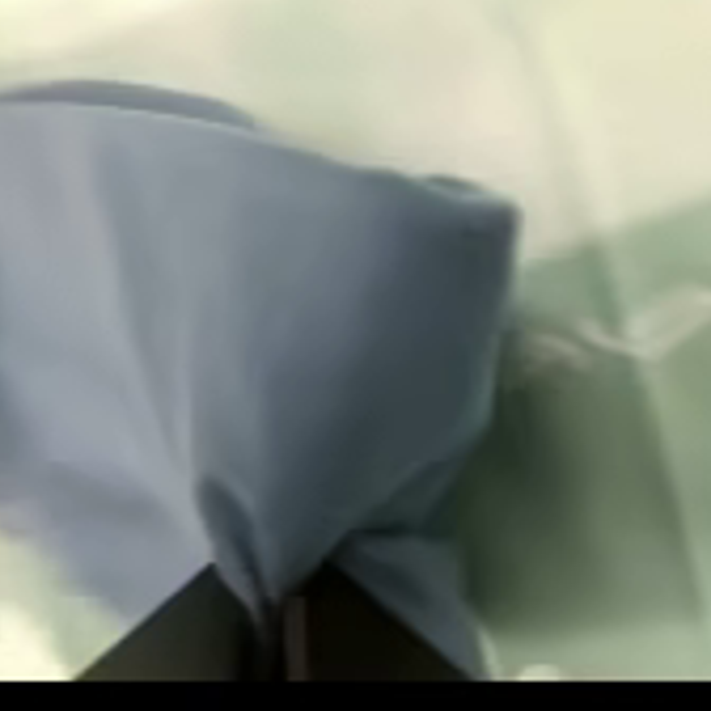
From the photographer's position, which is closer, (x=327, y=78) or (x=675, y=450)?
(x=675, y=450)

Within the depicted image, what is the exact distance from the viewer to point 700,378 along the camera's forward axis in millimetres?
183

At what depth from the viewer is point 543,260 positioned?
0.203 m

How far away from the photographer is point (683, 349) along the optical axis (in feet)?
0.606

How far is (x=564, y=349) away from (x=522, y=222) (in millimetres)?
27

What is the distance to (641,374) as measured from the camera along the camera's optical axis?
0.630 feet

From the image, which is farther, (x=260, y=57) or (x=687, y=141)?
(x=260, y=57)

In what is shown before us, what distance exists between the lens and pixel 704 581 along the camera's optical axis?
191 mm

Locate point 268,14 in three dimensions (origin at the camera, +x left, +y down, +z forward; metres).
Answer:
(0.022, -0.085, 0.245)

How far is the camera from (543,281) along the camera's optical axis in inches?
8.02

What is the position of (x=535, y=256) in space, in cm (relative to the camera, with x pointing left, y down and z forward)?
(-3.6, -2.0, 20.3)

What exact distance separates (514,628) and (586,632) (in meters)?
0.018

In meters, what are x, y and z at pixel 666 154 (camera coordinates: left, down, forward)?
(-0.054, -0.035, 0.178)

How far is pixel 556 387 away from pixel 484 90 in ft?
0.205

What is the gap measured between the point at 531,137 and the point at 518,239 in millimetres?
21

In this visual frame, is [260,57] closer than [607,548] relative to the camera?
No

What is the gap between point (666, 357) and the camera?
188 mm

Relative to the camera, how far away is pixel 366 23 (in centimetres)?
22.2

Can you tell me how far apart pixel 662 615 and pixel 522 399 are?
0.051 meters

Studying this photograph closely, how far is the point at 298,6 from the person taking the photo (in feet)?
0.775

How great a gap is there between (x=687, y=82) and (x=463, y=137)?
0.165 feet
